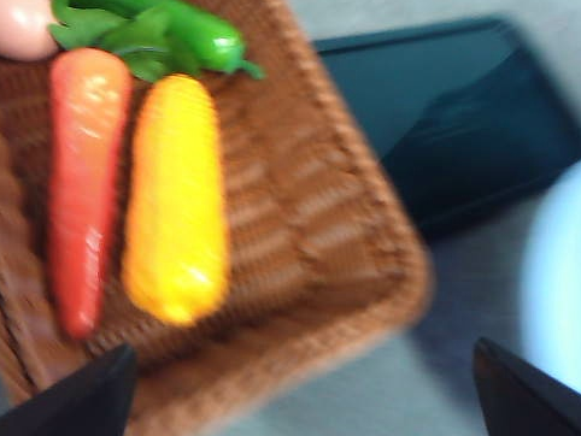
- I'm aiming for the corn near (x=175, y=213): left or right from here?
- Left, judging by the image.
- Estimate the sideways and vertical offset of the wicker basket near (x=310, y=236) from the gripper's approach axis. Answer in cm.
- Shift 0.1 cm to the right and 4.8 cm down.
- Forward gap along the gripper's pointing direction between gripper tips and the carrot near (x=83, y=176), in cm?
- Roughly 15.1 cm ahead of the tips.
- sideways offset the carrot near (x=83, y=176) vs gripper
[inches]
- That's 4.3 in to the left.
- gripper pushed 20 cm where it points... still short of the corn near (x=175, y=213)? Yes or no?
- No.
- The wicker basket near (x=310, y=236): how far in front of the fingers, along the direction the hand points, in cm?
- Still 19.4 cm.
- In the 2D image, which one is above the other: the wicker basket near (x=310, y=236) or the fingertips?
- The wicker basket near (x=310, y=236) appears above the fingertips in the 2D image.
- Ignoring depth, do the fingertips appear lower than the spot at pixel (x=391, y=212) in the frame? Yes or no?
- Yes.
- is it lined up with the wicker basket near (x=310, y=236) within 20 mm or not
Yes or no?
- No.
